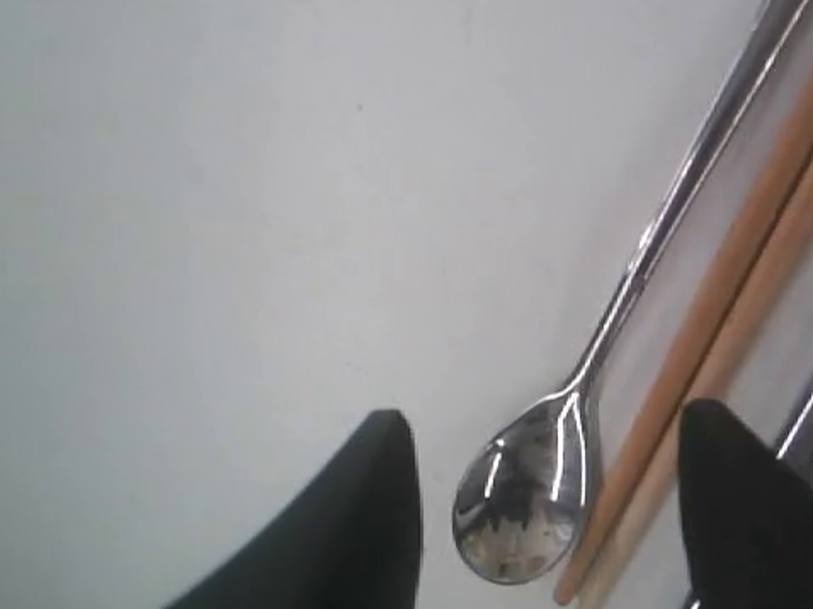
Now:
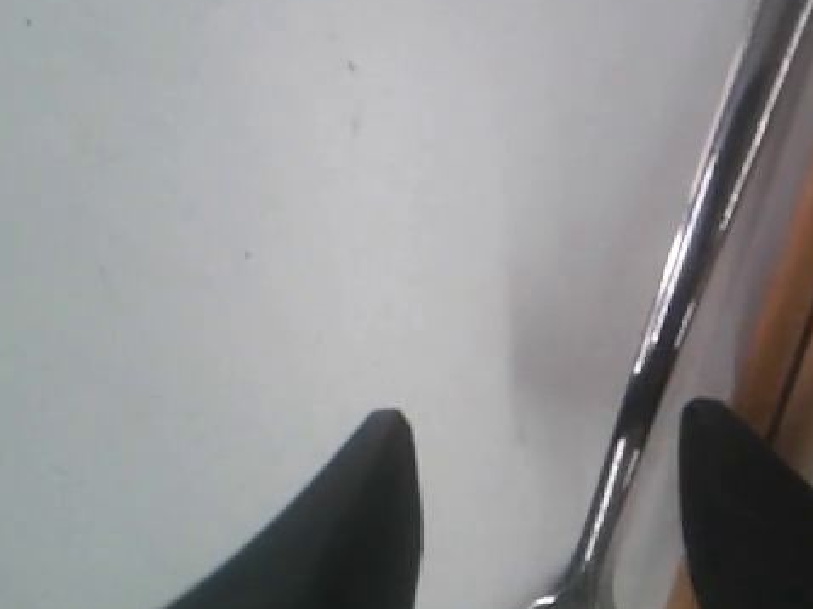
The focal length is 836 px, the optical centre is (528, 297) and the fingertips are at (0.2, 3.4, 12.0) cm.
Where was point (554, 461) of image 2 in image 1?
[572, 293]
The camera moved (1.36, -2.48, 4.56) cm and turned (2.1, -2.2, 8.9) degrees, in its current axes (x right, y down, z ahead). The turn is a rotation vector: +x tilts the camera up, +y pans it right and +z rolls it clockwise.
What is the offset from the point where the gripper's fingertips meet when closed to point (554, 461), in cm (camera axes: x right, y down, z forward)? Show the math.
Match in image 1: (572, 293)
Lens distortion: small
Without the rotation = (572, 293) rotated by (-2.1, 2.2, -8.9) degrees = (605, 314)
Shift in y = 314 - 461 = -147 px
Pixels from centre = 314 - 297 = 17 px
Depth = (focal length * move down - pixels from centre * move ahead) / shift = (836 * (-2.48) - 17 * 4.56) / (-147) = (-2073.28 - 77.52) / (-147) = -2150.8 / (-147) = 14.6 cm
Right of the camera = (x - centre x) * depth / focal length = (554 - 528) * 14.6 / 836 = 0.5 cm
Down from the camera = (y - centre y) * depth / focal length = (461 - 297) * 14.6 / 836 = 2.9 cm
From the fingertips = (right, down, depth) - fingertips = (0.5, 2.9, 14.6) - (0.2, 3.4, 12.0) = (0.3, -0.5, 2.6) cm
Between the fingers? no
